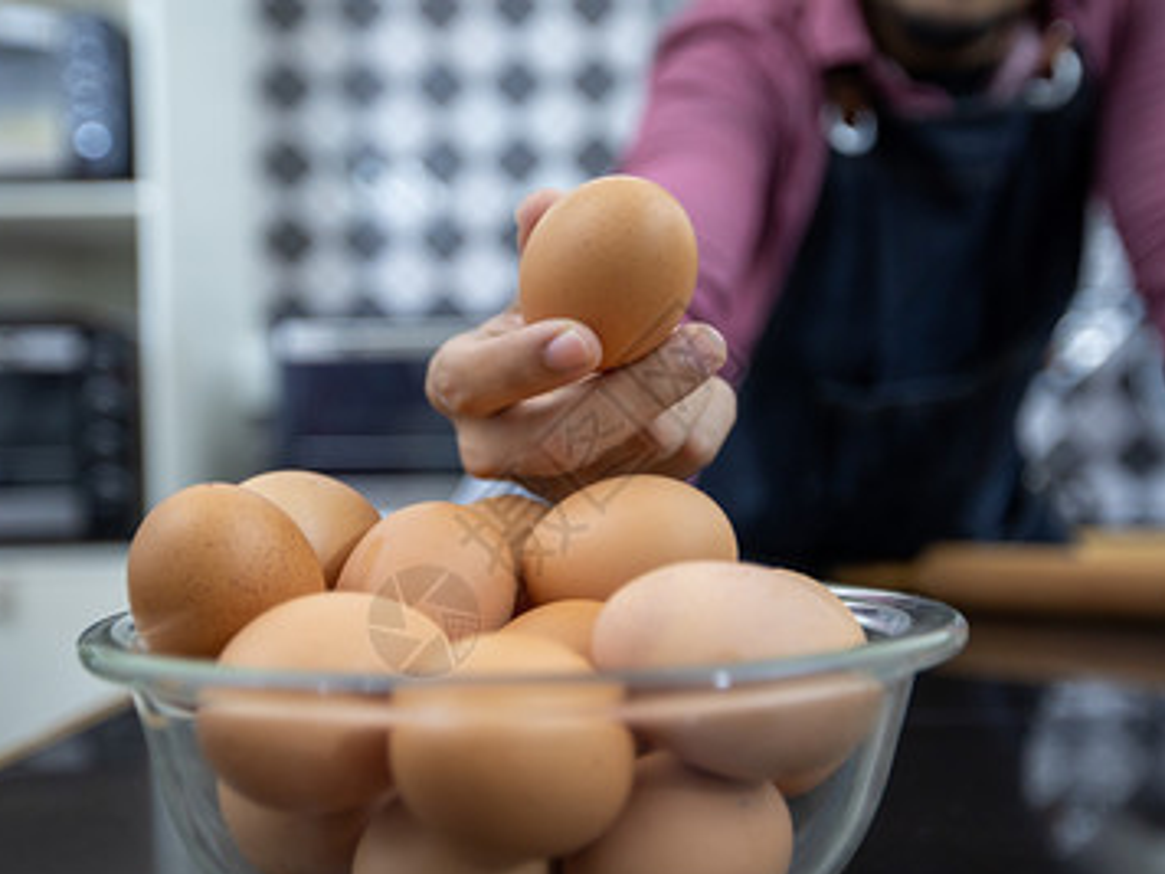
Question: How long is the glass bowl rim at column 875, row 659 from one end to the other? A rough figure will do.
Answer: 18 cm

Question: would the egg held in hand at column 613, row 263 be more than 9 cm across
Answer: No

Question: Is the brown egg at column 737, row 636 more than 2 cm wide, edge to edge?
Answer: Yes

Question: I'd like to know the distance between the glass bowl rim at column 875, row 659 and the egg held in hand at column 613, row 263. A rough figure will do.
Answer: 13 cm

